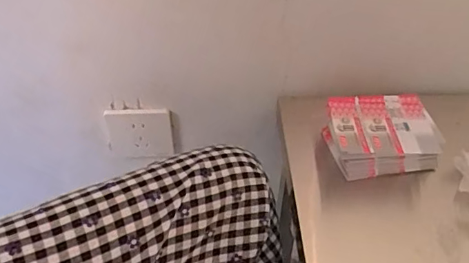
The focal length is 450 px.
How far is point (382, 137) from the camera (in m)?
0.487
